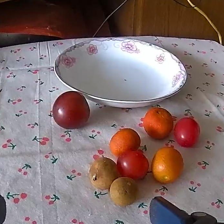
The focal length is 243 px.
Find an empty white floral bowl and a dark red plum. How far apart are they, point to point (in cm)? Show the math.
Empty white floral bowl: pixel (142, 104), depth: about 26.7 cm
Dark red plum: pixel (71, 109), depth: about 25.5 cm
Gap across the image: about 8.1 cm
Depth gap = 26.7 - 25.5 = 1.2 cm
Distance = sqrt(gap across the image^2 + depth gap^2) = sqrt(8.1^2 + 1.2^2) = 8.2 cm
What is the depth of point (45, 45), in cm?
41.6
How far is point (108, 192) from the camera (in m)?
0.217
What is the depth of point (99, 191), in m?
0.218
